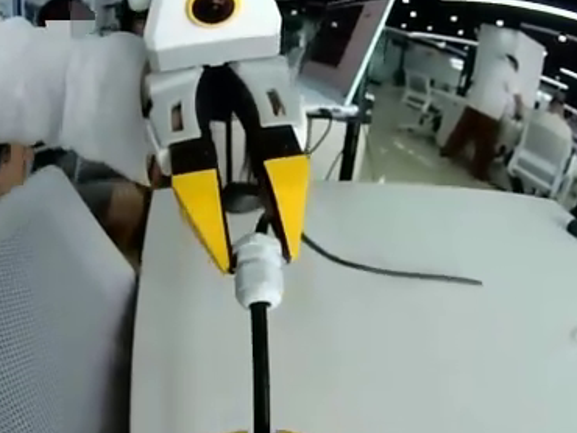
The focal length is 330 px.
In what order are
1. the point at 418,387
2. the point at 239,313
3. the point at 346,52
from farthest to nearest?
the point at 346,52 > the point at 239,313 > the point at 418,387

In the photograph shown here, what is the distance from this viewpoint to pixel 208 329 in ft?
0.974

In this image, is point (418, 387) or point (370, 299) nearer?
point (418, 387)

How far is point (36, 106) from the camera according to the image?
233 mm

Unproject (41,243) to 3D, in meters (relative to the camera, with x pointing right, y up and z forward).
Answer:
(-0.214, -0.015, 0.231)

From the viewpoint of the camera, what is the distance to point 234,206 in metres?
0.485

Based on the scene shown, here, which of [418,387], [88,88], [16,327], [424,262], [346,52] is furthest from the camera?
[346,52]

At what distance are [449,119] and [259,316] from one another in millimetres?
4135

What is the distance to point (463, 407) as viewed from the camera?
0.796 feet

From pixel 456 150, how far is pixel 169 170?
380.6 centimetres

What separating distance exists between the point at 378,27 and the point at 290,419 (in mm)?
578

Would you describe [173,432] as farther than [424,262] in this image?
No

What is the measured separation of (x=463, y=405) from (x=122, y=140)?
39.7 centimetres

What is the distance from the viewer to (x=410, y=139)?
394.9 centimetres

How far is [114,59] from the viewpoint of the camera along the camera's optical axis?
23.6cm

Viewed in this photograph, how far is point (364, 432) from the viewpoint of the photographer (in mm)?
220

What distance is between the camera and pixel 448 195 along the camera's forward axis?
673 mm

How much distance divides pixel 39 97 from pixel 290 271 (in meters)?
0.334

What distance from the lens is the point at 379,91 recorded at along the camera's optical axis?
15.834 feet

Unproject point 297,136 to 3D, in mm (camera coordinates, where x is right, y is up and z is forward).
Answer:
(5, 44, 177)

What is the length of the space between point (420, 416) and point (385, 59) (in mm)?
5559

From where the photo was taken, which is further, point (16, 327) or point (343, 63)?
point (343, 63)

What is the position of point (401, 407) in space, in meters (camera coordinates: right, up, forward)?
(0.104, -0.160, 0.242)
